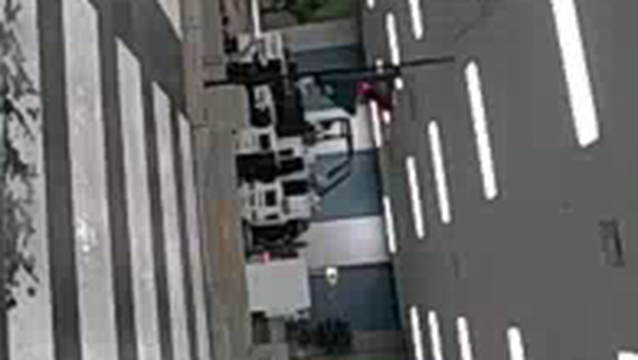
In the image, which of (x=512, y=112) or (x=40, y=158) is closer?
(x=40, y=158)

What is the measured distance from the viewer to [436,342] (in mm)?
10600

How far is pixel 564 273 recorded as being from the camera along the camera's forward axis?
199.88 inches

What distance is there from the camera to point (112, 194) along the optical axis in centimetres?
378.6

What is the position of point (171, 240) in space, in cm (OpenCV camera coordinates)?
(-109.8, 44.8, 516.8)

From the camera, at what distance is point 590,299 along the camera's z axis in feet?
15.195

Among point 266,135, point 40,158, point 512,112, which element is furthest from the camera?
point 266,135

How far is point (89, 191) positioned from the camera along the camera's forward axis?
3.402 meters

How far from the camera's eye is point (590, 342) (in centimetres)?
471.6

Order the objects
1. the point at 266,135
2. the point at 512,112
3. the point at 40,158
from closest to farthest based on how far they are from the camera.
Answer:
1. the point at 40,158
2. the point at 512,112
3. the point at 266,135

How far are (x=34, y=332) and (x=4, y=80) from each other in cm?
96.1

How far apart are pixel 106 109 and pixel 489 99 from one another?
3.775m

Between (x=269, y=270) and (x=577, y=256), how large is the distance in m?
4.638

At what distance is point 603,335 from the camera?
449.8 centimetres

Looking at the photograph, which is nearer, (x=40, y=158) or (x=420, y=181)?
(x=40, y=158)

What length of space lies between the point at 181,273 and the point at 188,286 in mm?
285

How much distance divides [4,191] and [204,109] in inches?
172.94

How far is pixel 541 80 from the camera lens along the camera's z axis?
5.114 meters

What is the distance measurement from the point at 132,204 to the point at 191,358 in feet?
5.758

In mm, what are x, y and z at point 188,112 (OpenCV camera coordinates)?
(-1244, -630, 6584)

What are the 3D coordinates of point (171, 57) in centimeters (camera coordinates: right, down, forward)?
(-128.0, -105.9, 600.9)

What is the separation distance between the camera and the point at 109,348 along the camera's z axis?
3454 millimetres
